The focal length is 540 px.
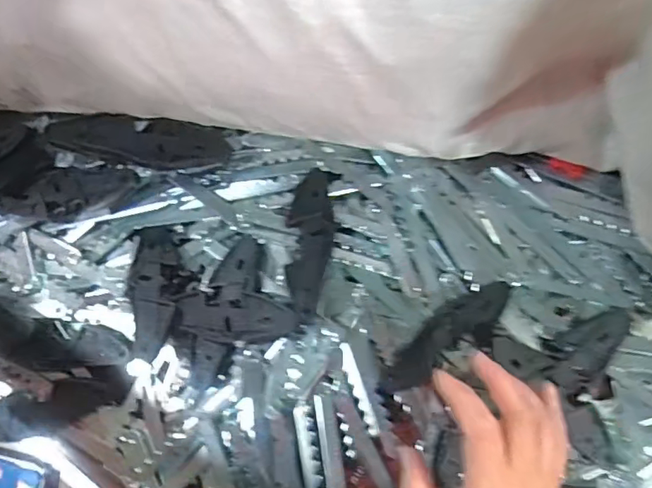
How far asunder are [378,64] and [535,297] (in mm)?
239

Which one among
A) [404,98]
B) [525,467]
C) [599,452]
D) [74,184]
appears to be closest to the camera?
[525,467]

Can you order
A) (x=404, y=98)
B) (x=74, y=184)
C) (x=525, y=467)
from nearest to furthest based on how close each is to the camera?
(x=525, y=467), (x=404, y=98), (x=74, y=184)

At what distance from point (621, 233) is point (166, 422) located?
0.407 metres

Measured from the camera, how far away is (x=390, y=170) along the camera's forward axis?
1.543 feet

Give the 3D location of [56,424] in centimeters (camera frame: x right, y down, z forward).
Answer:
(-22.2, 14.9, 44.1)

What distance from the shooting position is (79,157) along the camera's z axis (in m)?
0.462

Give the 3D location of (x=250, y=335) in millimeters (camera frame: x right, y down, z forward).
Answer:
(-59, 70, 413)

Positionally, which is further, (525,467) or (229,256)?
(229,256)

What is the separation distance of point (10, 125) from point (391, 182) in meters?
0.338

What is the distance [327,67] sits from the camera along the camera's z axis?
356 mm

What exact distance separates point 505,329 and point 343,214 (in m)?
0.168

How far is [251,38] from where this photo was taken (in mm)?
353

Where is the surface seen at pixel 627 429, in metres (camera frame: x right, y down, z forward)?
(0.235, 0.145, 0.417)

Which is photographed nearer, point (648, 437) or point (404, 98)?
point (404, 98)

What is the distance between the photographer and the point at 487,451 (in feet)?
1.012

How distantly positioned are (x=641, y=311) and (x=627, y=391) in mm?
65

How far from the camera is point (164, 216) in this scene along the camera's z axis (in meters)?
0.472

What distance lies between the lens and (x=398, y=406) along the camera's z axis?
17.52 inches

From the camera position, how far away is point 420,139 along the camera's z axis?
0.403 metres

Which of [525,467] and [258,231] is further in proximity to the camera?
[258,231]

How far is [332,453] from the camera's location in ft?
1.384
